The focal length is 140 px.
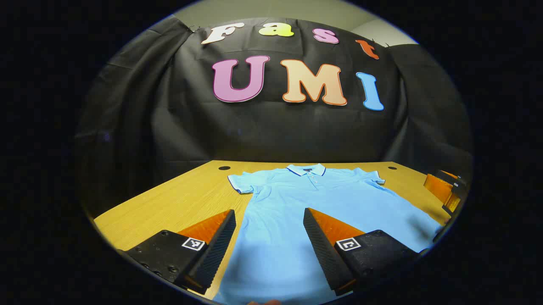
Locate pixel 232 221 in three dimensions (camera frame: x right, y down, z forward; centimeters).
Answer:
(-3.7, 7.4, 11.4)

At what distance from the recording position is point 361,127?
0.599 metres

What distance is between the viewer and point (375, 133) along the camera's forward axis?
59.3 centimetres

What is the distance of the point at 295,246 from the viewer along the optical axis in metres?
0.150

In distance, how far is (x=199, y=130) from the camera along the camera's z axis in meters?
0.637

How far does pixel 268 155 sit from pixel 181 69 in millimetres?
821

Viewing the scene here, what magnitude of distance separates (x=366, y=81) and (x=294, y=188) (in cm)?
82.6

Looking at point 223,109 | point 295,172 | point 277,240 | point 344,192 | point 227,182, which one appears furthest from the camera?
point 223,109

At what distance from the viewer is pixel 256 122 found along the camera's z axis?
2.069 ft

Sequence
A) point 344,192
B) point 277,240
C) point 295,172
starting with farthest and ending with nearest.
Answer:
point 295,172
point 344,192
point 277,240

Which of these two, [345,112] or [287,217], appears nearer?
[287,217]

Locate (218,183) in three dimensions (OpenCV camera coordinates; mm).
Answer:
(-154, 96, 378)

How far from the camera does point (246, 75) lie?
56.9 centimetres

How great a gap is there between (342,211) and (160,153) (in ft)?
2.908

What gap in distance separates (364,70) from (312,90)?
1.571 feet

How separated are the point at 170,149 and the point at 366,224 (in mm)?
882

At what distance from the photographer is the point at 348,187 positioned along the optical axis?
330 mm

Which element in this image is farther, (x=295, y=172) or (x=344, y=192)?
(x=295, y=172)

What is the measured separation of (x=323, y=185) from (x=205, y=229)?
0.344 metres

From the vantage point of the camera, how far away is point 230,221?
0.108 metres

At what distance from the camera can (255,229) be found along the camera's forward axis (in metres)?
0.189

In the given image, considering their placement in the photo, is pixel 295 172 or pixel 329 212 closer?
pixel 329 212

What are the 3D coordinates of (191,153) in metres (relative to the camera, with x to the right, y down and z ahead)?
(-0.432, -0.009, 0.655)
